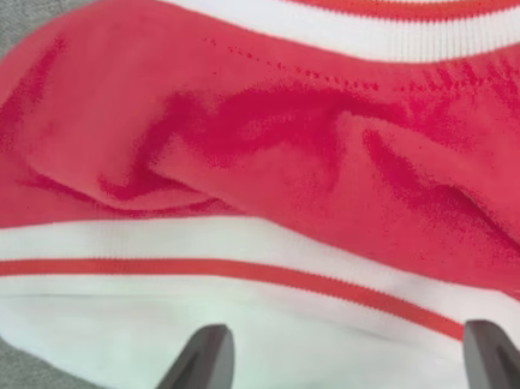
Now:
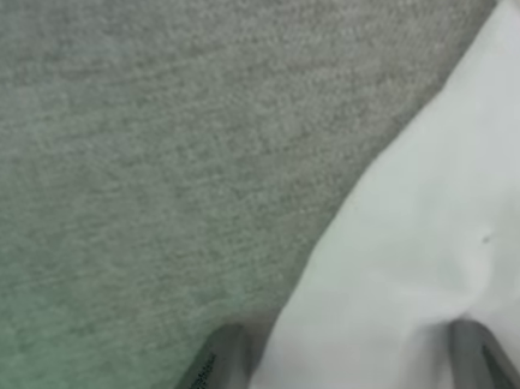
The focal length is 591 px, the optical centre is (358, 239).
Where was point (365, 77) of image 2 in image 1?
out of view
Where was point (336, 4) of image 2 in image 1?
out of view
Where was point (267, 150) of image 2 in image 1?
out of view
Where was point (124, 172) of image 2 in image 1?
out of view
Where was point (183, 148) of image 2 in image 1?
out of view
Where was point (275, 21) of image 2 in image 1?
out of view
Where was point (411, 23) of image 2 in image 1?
out of view
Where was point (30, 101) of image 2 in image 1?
out of view
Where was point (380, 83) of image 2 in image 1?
out of view
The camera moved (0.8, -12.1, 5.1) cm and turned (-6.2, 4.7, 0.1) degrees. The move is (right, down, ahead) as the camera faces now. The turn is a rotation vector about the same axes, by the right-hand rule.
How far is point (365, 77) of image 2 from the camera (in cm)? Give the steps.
Same point in image 1: out of view, so can't triangulate
Depth ≈ 9.1 cm
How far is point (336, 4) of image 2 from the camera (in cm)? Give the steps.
Same point in image 1: out of view, so can't triangulate
Depth ≈ 9.0 cm
